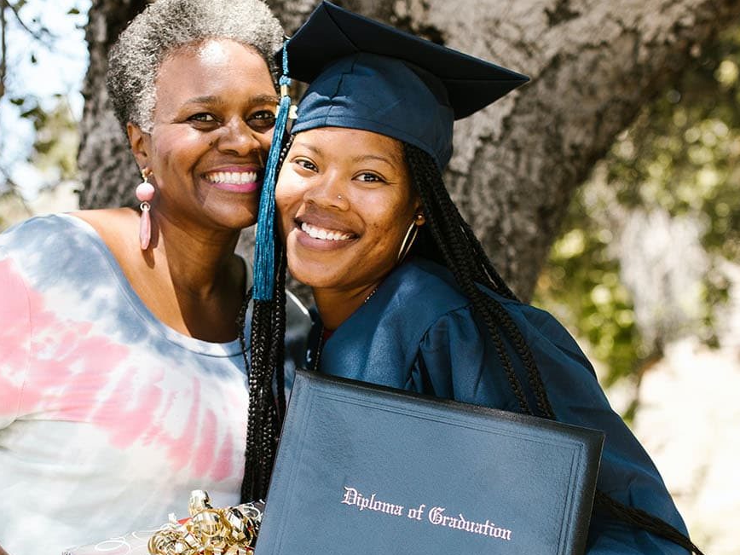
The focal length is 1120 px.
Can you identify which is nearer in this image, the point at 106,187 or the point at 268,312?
the point at 268,312

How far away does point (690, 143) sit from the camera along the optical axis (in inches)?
297

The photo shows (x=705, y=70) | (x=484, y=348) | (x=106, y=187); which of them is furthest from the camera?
(x=705, y=70)

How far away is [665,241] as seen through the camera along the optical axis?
44.2 feet

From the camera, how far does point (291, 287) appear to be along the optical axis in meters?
2.80

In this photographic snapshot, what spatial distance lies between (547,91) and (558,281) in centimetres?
545

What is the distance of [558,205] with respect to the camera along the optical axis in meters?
3.34

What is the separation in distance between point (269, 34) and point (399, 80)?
35 cm

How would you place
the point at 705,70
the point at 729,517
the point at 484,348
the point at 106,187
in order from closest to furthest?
the point at 484,348, the point at 106,187, the point at 705,70, the point at 729,517

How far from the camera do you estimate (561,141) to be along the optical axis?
3196 mm

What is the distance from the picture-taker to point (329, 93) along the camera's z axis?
6.30 feet

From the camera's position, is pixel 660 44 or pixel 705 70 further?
pixel 705 70

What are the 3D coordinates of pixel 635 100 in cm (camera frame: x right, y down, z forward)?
(76, -51, 332)

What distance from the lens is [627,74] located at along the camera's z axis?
320 cm

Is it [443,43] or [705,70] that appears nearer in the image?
[443,43]

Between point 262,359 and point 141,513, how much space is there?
0.35 meters

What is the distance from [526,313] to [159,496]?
2.31 ft

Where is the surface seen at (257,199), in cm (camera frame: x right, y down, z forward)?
(-21, -15, 209)

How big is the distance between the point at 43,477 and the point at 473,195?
156 cm

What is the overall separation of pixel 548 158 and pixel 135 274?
1.52 m

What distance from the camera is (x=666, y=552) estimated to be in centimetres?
172

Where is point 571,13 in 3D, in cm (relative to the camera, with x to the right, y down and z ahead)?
(53, -70, 305)

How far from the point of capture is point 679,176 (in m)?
7.86
